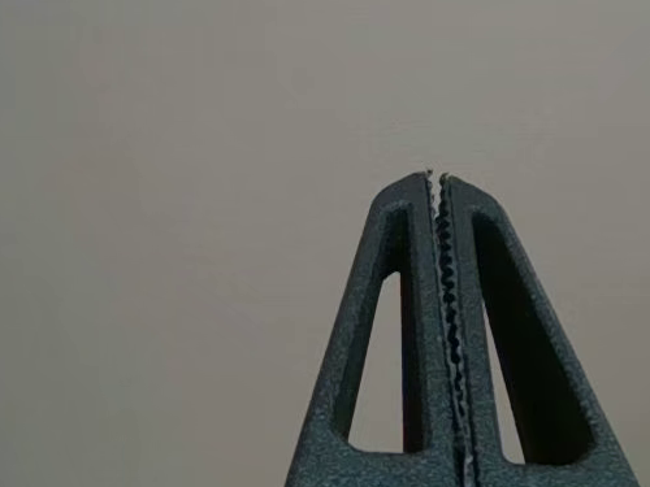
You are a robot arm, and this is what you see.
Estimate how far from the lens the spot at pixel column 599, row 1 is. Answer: approx. 47.4cm
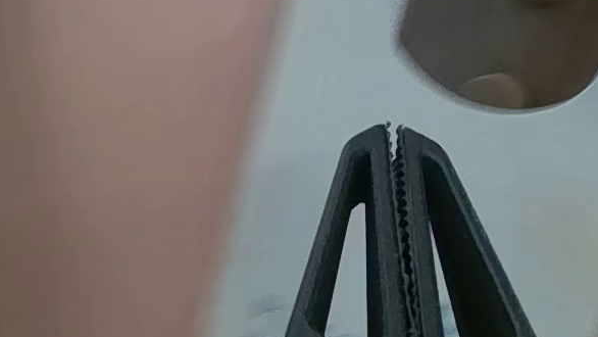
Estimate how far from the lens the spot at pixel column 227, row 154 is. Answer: approx. 27.1cm
